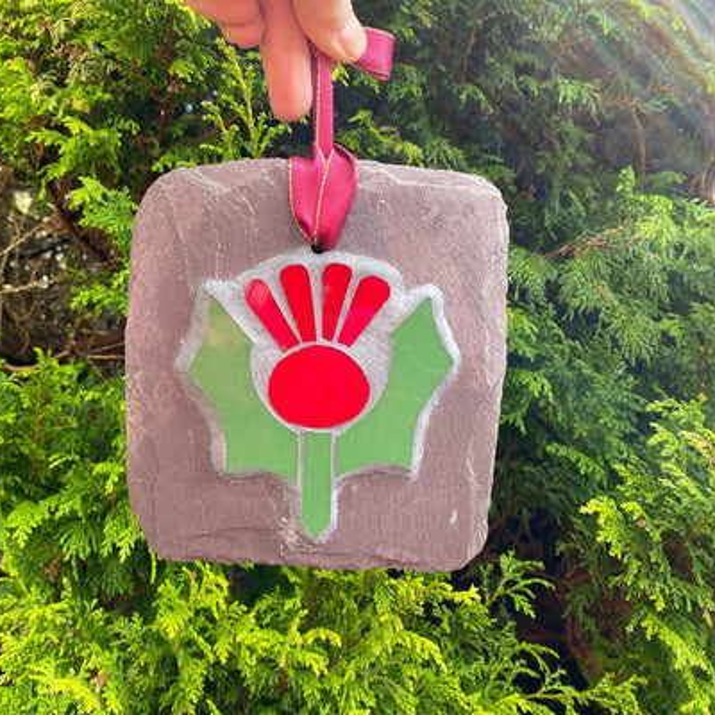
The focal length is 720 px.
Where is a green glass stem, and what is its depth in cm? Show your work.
Pixel: (315, 481)
Endpoints: (315, 538), (317, 433)
Span in the image = √((317 - 315)² + (538 - 433)²) = 105 px
Physical span ≈ 4.0 cm
Depth = focal length × physical span / span in the image = 720 × 4.0 / 105 = 27.4 cm
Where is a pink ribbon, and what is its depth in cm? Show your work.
Pixel: (328, 156)
Endpoints: (311, 247), (369, 29)
Span in the image = √((369 - 311)² + (247 - 29)²) = 226 px
Physical span ≈ 8.3 cm
Depth = focal length × physical span / span in the image = 720 × 8.3 / 226 = 26.4 cm
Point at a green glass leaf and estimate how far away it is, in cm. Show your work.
Pixel: (240, 401)
Endpoints: (210, 299), (288, 479)
Span in the image = √((288 - 210)² + (479 - 299)²) = 196 px
Physical span ≈ 7.4 cm
Depth = focal length × physical span / span in the image = 720 × 7.4 / 196 = 27.2 cm
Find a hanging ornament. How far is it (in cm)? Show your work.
Pixel: (315, 358)
Endpoints: (294, 562), (369, 31)
Span in the image = √((369 - 294)² + (562 - 31)²) = 536 px
Physical span ≈ 20.5 cm
Depth = focal length × physical span / span in the image = 720 × 20.5 / 536 = 27.5 cm
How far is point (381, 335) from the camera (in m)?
0.27
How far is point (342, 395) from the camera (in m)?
0.27
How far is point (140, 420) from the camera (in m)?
0.28
